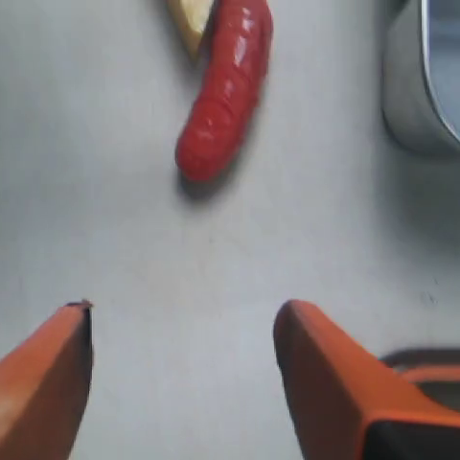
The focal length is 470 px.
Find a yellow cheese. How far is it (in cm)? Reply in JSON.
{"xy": [191, 18], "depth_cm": 20.9}
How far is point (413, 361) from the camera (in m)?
0.233
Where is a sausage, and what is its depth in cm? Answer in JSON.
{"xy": [227, 90], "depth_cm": 20.7}
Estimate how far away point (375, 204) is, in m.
0.235
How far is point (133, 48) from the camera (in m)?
0.233
